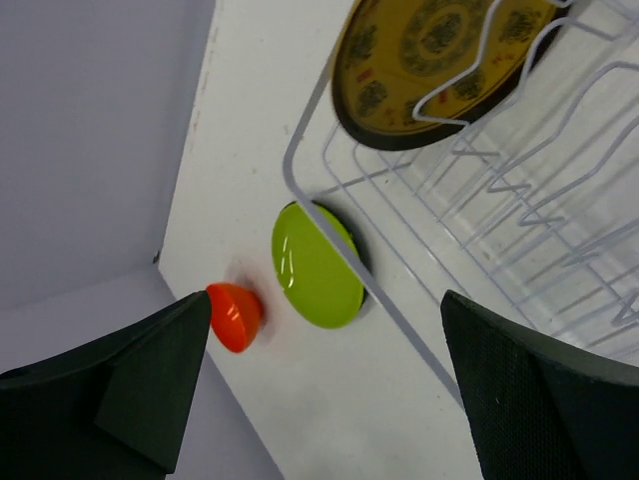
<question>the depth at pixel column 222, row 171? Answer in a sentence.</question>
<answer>It's 57.2 cm away.</answer>
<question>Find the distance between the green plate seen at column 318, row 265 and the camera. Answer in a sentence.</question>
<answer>Its depth is about 46.6 cm.</answer>
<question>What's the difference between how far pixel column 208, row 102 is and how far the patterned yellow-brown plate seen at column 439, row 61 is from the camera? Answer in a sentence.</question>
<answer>The gap is 30.8 cm.</answer>
